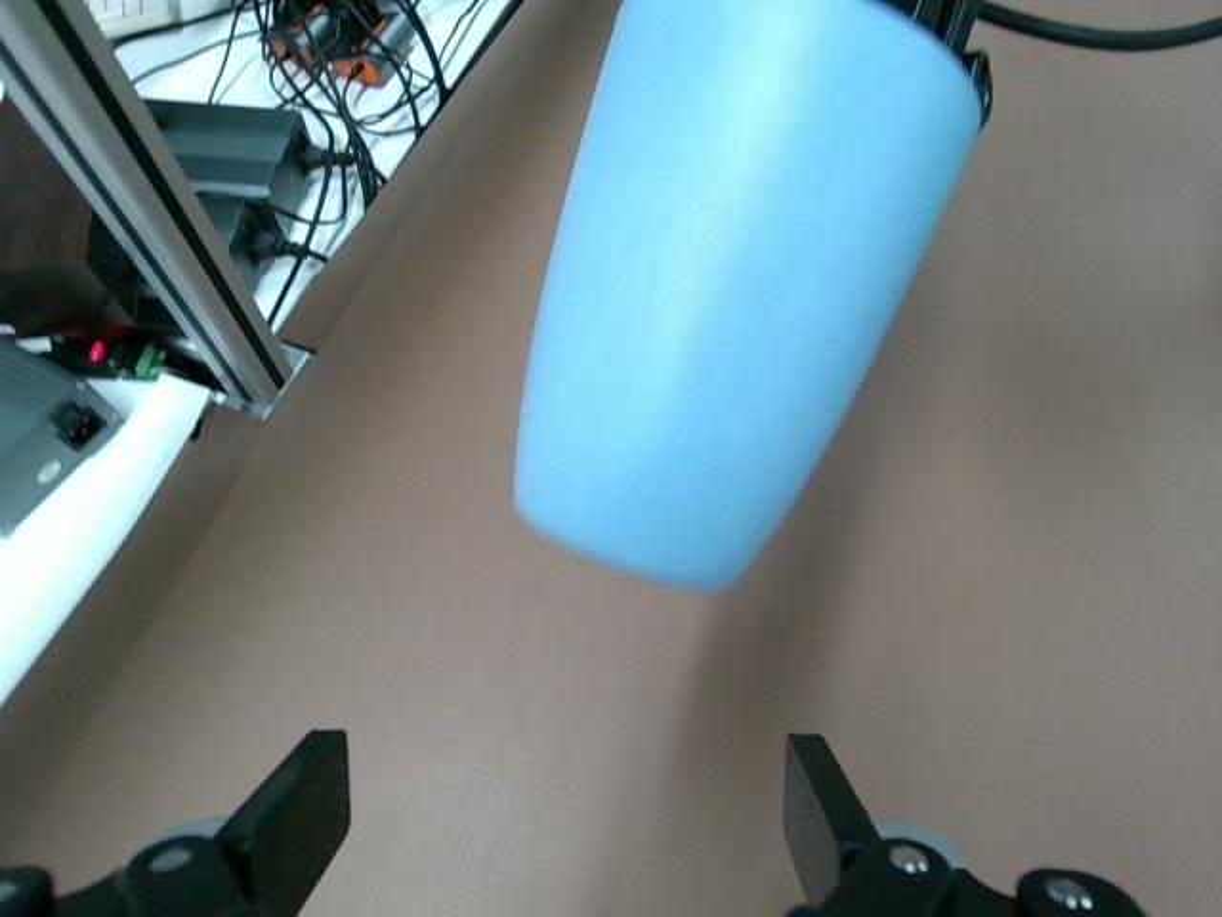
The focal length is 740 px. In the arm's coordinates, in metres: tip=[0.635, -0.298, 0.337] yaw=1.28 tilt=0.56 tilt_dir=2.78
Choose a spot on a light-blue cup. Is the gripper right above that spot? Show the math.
Light-blue cup: at (778, 144)
Where the gripper would land: (580, 810)
Error right in the image ≈ 0.039 m
Error up in the image ≈ 0.097 m
Image right, in the arm's axes = (cos(yaw), sin(yaw)) = (cos(1.28), sin(1.28)) = (0.287, 0.958)
Image up, in the arm's axes = (-sin(yaw), cos(yaw)) = (-0.958, 0.287)
Move = error right × image right + error up × image up = 0.039 × (0.287, 0.958) + 0.097 × (-0.958, 0.287) = (-0.082, 0.065) m
Goal = tip + move = (0.635, -0.298) + (-0.082, 0.065) = (0.553, -0.233) m
Length of the move = √((-0.082)² + 0.065²) = 0.105 m
Lined up (within 0.02 m)? 0.105 ≥ 0.02, so no
